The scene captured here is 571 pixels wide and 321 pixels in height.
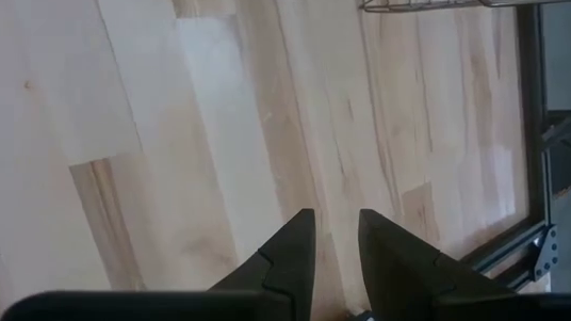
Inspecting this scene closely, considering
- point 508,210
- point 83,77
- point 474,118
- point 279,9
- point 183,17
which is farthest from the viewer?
point 508,210

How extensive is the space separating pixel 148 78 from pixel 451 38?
30.3cm

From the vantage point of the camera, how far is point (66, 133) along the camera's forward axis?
22.0cm

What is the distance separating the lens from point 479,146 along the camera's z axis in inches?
15.40

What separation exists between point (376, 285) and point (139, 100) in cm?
20.5

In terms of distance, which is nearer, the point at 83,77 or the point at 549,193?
the point at 83,77

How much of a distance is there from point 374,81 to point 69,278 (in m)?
0.281

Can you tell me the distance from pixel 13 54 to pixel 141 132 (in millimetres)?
79

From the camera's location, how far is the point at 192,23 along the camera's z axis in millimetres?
245

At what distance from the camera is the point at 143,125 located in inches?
9.34

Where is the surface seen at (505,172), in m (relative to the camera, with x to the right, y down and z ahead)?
(0.277, 0.015, 0.417)

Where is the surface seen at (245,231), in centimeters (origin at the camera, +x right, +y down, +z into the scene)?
(-3.1, 5.6, 27.5)

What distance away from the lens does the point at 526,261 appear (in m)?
0.426

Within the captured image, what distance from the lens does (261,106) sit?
10.72 inches

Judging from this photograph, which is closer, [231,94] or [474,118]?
[231,94]

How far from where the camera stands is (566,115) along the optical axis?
426mm

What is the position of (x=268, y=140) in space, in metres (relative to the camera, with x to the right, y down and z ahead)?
(-0.013, -0.016, 0.277)

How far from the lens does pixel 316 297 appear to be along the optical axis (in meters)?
0.309

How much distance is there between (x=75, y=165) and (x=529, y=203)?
0.517m

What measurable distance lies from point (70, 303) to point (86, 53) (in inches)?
8.84

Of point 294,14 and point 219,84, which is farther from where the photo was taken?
point 294,14

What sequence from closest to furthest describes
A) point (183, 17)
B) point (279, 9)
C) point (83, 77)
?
point (83, 77), point (183, 17), point (279, 9)

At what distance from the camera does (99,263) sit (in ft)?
0.764
